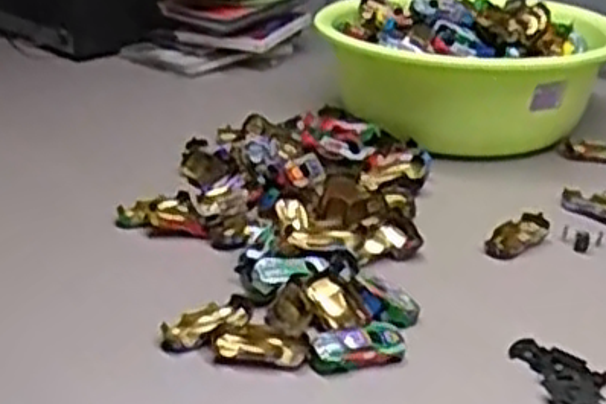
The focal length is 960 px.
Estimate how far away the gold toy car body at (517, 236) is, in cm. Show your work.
Edge pixels: (485, 252), (548, 219)
True span ≈ 6.0 cm
Apparent span = √((548 − 485)² + (252 − 219)²) = 71 px
Depth = focal length × true span ÷ apparent span = 960 × 6.0 ÷ 71 = 81.1 cm
